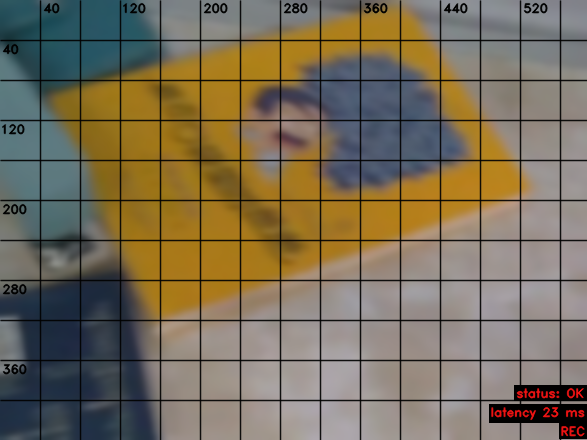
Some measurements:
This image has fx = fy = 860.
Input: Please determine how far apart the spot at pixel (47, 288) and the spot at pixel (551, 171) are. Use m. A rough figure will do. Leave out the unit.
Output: 0.28
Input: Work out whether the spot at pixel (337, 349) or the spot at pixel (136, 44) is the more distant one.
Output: spot at pixel (136, 44)
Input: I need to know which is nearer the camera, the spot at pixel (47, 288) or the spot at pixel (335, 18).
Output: spot at pixel (47, 288)
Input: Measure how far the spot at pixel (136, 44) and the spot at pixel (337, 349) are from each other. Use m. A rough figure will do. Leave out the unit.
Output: 0.19
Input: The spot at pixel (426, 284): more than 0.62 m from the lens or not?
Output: No
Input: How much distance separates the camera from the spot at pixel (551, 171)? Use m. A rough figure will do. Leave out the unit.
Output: 0.48
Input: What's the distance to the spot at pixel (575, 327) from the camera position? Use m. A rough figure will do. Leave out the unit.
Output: 0.42
